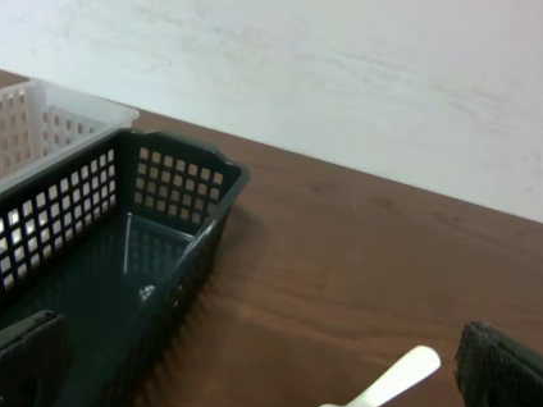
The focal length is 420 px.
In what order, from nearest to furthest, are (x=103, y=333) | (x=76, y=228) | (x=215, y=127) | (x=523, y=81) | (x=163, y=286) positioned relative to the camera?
(x=163, y=286)
(x=103, y=333)
(x=76, y=228)
(x=523, y=81)
(x=215, y=127)

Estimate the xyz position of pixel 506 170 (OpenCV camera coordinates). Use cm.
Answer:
(33.4, -4.7, 59.7)

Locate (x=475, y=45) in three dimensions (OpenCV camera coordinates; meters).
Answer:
(0.258, -0.200, 0.527)

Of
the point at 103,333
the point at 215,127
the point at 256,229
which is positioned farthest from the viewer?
the point at 215,127

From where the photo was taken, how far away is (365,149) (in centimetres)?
61.7

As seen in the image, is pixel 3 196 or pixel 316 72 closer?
pixel 3 196

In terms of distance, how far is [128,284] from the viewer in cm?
32.8

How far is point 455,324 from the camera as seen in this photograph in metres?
0.38

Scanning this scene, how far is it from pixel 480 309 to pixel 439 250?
92 mm

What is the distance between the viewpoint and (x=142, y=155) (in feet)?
1.28

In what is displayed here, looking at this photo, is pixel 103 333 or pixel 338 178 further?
pixel 338 178

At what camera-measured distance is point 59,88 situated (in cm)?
39.9

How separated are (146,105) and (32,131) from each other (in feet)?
0.82

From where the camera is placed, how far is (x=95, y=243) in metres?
0.35

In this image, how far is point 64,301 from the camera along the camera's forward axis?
0.980ft

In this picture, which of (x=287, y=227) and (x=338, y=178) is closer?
(x=287, y=227)

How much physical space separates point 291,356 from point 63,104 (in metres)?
0.32

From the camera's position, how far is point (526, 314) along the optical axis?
1.385ft

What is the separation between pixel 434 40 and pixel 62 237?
1.604ft

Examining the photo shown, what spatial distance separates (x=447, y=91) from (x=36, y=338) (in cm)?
58.1

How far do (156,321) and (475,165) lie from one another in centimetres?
52.8

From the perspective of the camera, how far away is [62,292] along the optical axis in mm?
305

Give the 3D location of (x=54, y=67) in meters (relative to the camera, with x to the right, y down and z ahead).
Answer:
(-0.338, -0.212, 0.630)
